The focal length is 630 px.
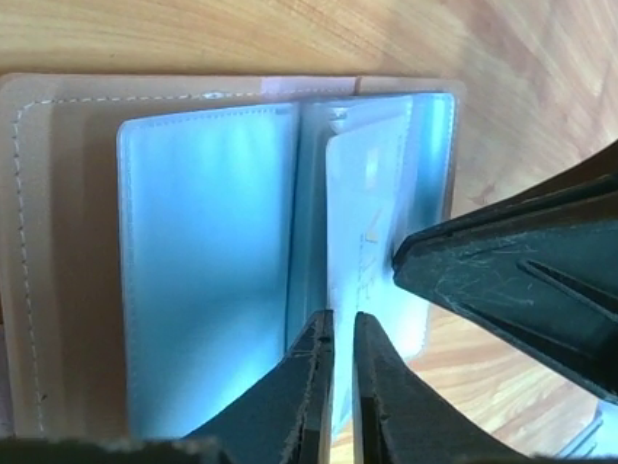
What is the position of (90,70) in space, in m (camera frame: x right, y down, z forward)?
(-0.038, -0.029, 0.115)

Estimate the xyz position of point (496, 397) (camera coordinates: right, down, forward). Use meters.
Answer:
(0.112, 0.099, 0.364)

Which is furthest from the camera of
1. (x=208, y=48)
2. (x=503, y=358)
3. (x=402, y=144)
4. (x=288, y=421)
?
(x=503, y=358)

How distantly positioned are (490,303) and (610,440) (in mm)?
684

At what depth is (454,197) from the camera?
253 mm

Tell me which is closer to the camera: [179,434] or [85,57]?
[85,57]

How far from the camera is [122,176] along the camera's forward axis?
11.8 cm

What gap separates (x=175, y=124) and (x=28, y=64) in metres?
0.029

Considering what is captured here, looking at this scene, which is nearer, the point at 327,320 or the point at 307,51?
the point at 327,320

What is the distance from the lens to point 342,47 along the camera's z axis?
172 millimetres

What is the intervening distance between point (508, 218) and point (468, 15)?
0.085m

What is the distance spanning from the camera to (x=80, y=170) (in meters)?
0.115

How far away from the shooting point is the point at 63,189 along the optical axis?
0.113 m

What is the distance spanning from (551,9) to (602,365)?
0.187 m

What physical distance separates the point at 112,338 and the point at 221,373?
1.26 inches

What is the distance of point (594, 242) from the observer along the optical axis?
0.567 ft

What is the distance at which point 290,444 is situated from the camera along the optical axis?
0.074 m

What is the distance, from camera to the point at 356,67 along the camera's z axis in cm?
17.9

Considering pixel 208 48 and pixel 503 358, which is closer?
pixel 208 48

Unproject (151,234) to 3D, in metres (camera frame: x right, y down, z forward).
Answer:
(-0.031, 0.001, 0.126)

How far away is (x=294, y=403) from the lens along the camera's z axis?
0.090 metres

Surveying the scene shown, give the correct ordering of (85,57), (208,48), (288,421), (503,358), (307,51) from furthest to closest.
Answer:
(503,358)
(307,51)
(208,48)
(85,57)
(288,421)

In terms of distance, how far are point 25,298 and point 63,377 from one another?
0.018 meters
